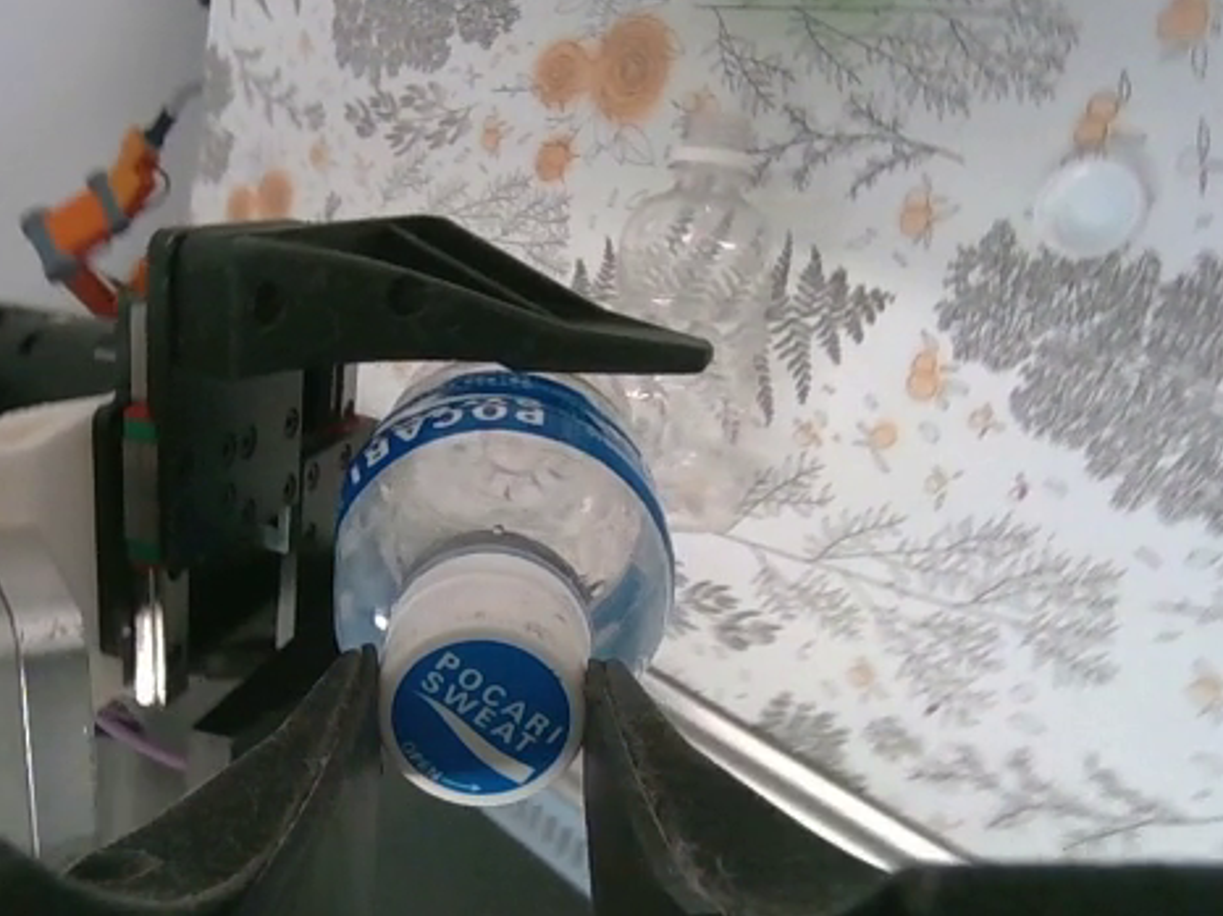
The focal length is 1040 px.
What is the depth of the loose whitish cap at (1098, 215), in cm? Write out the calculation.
Physical size ≈ 3.3 cm
Edges: (1055, 172), (1126, 243)
Size in pixels = √((1126 - 1055)² + (243 - 172)²) = 100 px
Distance from the camera = focal length × physical size / size in pixels = 1040 × 3.3 / 100 = 34.3 cm
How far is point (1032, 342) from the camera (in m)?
0.356
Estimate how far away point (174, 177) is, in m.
0.783
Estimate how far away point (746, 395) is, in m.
0.436
